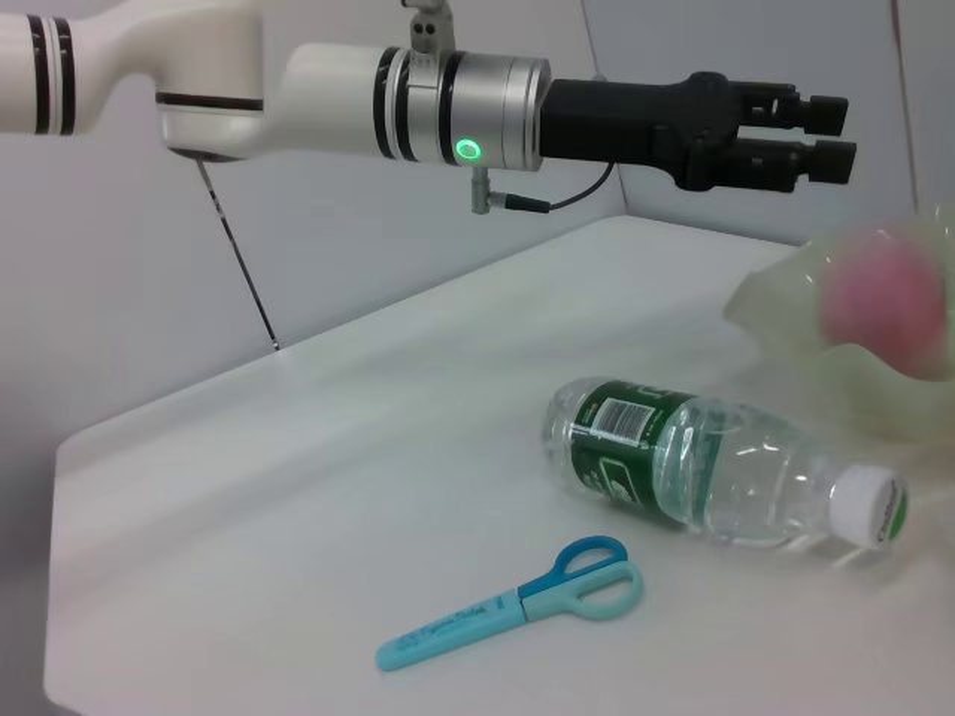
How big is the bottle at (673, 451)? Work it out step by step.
Actual span ≈ 17.9 cm
Edges: (548, 408), (899, 530)
Span in pixels = √((899 − 548)² + (530 − 408)²) = 372 px
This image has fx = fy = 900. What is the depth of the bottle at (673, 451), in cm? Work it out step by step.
Distance from the camera = focal length × actual span / span in pixels = 900 × 17.9 / 372 = 43.3 cm
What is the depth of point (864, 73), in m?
0.60
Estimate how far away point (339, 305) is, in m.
0.90
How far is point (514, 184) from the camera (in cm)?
92.4
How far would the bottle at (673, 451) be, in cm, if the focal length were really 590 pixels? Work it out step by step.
Distance from the camera = focal length × actual span / span in pixels = 590 × 17.9 / 372 = 28.4 cm
